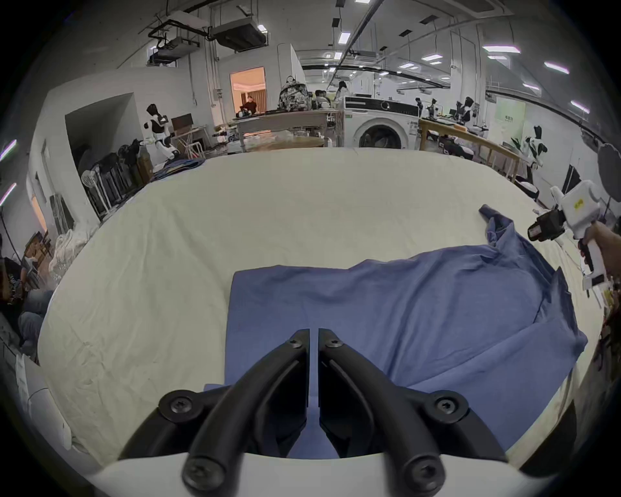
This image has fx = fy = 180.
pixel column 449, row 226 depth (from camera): 30 centimeters
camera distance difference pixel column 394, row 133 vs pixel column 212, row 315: 93 centimeters
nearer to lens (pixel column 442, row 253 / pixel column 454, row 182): pixel column 442, row 253
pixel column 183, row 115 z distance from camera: 322 centimeters
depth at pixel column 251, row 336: 18 centimeters
